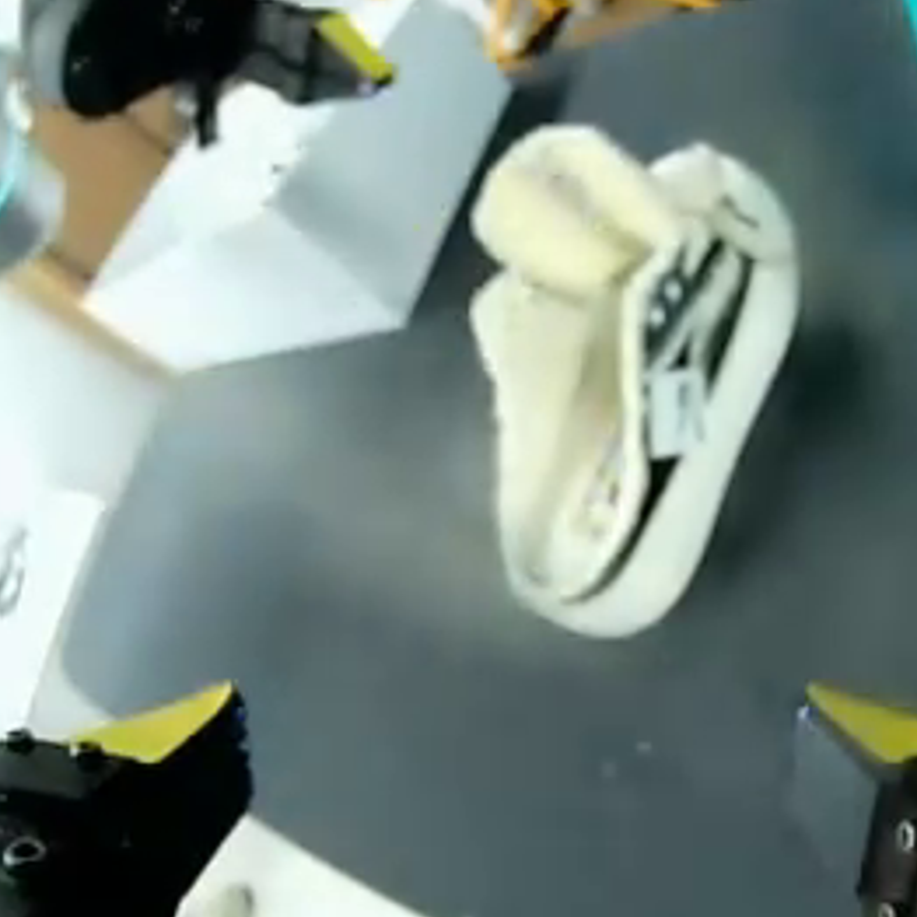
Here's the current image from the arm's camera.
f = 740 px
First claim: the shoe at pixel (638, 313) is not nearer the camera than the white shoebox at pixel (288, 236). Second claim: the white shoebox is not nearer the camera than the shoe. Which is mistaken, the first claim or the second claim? The first claim
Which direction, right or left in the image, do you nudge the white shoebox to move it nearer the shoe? Right
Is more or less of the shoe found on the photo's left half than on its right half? Less
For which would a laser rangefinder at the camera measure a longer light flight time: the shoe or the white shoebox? The white shoebox
